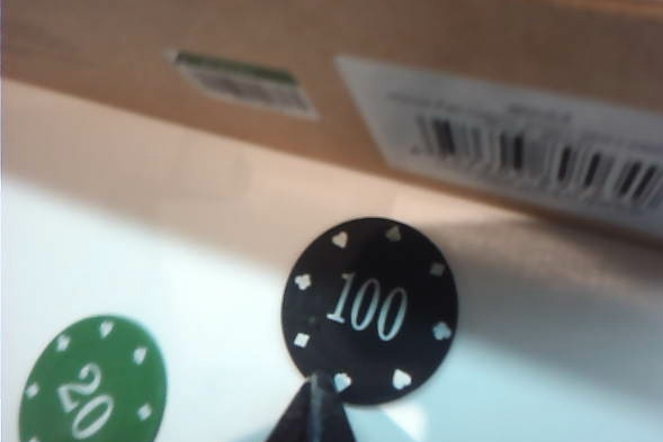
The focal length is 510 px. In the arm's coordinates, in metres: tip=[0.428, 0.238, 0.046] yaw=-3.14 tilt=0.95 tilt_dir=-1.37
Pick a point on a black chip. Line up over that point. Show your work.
Black chip: pixel (369, 309)
Spot straight below the gripper: (337, 385)
Gap right in the image ≈ 0.007 m
Gap up in the image ≈ 0.015 m
Image right, in the arm's axes = (cos(yaw), sin(yaw)) = (cos(-3.14), sin(-3.14)) = (-1.000, -0.002)
Image up, in the arm's axes = (-sin(yaw), cos(yaw)) = (0.002, -1.000)
Move = gap right × image right + gap up × image up = 0.007 × (-1.000, -0.002) + 0.015 × (0.002, -1.000) = (-0.007, -0.015) m
Goal = tip + move = (0.428, 0.238) + (-0.007, -0.015) = (0.421, 0.223) m
Length of the move = √((-0.007)² + (-0.015)²) = 0.017 m
Lined up to begin with (within 0.02 m)? 0.017 < 0.02, so yes
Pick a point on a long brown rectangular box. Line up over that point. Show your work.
Long brown rectangular box: pixel (225, 19)
Spot straight below the gripper: (337, 385)
Gap right in the image ≈ -0.001 m
Gap up in the image ≈ 0.049 m
Image right, in the arm's axes = (cos(yaw), sin(yaw)) = (cos(-3.14), sin(-3.14)) = (-1.000, -0.002)
Image up, in the arm's axes = (-sin(yaw), cos(yaw)) = (0.002, -1.000)
Move = gap right × image right + gap up × image up = -0.001 × (-1.000, -0.002) + 0.049 × (0.002, -1.000) = (0.001, -0.049) m
Goal = tip + move = (0.428, 0.238) + (0.001, -0.049) = (0.429, 0.189) m
Length of the move = √(0.001² + (-0.049)²) = 0.049 m
Lined up to begin with (within 0.02 m)? 0.049 ≥ 0.02, so no
